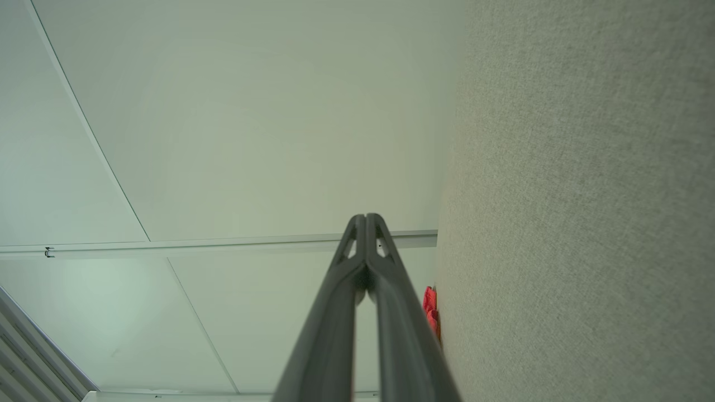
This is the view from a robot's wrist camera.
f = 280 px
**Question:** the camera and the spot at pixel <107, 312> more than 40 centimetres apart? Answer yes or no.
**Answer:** Yes.

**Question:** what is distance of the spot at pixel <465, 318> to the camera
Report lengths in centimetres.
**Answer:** ~31.2 centimetres.

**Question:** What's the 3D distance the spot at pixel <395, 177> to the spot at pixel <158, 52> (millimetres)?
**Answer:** ~646 millimetres.

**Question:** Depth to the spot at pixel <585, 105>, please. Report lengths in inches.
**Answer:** ~5.5 inches.

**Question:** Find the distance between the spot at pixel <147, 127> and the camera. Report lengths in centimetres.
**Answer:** ~69.9 centimetres.

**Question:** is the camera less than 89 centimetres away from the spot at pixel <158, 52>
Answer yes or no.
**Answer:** Yes.

